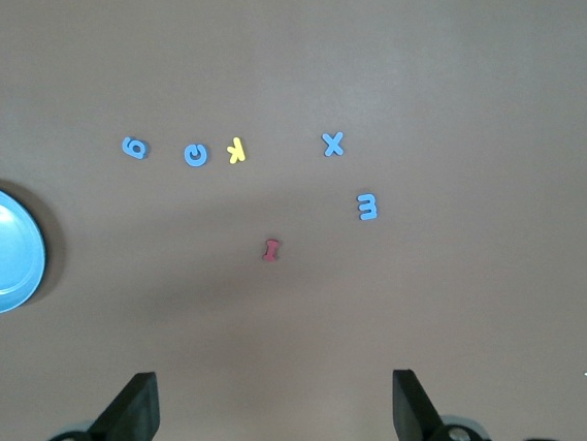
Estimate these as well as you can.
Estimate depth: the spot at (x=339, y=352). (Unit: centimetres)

Approximately 62.5 centimetres.

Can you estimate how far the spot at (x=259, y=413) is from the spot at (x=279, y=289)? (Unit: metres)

Approximately 0.218 metres.

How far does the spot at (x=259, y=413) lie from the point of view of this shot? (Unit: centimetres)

Approximately 64.7 centimetres.

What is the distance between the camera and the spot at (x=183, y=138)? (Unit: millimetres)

Approximately 570 millimetres.

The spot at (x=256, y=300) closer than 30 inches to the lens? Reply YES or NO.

YES.

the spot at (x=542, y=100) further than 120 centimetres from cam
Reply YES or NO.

NO.

